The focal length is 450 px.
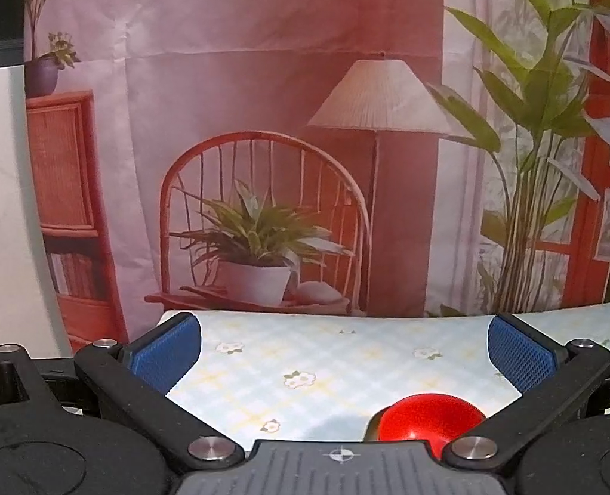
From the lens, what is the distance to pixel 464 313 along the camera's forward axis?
0.853 metres

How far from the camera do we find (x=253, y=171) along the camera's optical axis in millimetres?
800

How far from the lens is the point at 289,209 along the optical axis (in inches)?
32.19

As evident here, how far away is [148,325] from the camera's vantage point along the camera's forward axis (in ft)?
3.157

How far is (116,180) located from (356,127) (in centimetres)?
48.8

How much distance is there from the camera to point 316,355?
26.97 inches

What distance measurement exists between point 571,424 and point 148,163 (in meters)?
0.860

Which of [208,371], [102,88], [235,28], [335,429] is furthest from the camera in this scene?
[102,88]

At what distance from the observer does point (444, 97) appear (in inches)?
27.71

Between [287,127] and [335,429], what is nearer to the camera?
[335,429]

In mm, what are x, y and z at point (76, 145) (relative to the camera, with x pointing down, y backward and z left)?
(-200, -826, 480)

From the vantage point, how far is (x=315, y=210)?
81.2 centimetres

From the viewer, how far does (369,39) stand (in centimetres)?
68.5

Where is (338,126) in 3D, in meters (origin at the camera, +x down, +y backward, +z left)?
(-0.208, -0.749, -0.056)

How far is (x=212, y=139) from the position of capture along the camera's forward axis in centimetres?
78.8

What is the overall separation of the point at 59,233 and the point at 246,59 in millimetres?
573

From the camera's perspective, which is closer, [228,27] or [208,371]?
[208,371]

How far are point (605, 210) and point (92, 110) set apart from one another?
3.401ft

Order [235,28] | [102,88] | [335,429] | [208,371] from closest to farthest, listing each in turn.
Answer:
1. [335,429]
2. [208,371]
3. [235,28]
4. [102,88]

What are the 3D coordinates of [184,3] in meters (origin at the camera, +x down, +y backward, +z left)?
(-0.434, -0.702, 0.228)

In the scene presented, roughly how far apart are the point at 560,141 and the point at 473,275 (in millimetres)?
305

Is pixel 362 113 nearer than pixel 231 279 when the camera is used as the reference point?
Yes

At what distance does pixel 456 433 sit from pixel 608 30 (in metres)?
0.728
